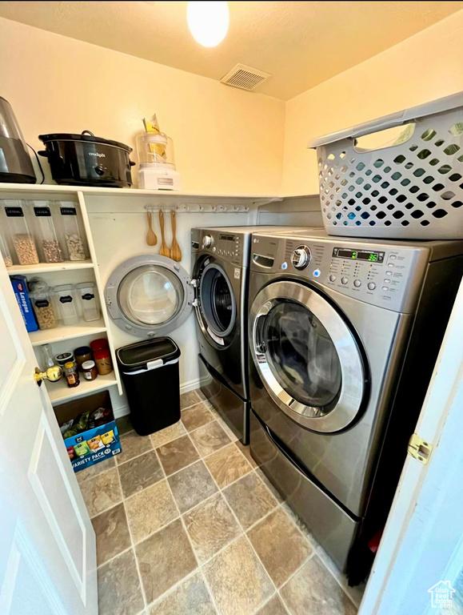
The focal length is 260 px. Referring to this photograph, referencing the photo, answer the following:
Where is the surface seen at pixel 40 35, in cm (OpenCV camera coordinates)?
(-82, -117, 112)

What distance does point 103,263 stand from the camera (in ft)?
5.20

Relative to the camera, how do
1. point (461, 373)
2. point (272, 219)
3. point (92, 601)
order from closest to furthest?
1. point (461, 373)
2. point (92, 601)
3. point (272, 219)

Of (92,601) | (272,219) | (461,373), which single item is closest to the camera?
(461,373)

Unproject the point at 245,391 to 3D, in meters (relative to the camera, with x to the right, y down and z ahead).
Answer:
(0.08, 0.48, 1.49)

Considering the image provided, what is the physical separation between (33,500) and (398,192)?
1.29 meters

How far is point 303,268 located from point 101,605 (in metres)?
1.50

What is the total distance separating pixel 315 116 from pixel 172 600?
252cm

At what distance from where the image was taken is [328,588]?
105 cm

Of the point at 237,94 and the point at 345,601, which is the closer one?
the point at 345,601

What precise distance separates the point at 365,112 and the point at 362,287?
1183 millimetres

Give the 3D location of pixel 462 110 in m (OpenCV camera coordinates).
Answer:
(0.59, -0.50, 0.66)

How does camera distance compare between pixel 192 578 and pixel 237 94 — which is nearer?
pixel 192 578

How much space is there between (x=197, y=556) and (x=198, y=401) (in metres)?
1.02

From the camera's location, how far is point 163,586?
1061 millimetres

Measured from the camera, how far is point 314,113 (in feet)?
5.29

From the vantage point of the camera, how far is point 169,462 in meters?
1.58

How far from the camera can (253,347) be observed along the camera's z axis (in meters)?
1.28

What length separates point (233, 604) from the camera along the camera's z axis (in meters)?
1.01

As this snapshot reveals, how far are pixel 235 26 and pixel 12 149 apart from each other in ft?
4.07

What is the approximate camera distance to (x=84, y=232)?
1.42 meters

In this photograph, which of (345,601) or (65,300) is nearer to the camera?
(345,601)

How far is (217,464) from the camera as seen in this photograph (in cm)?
157
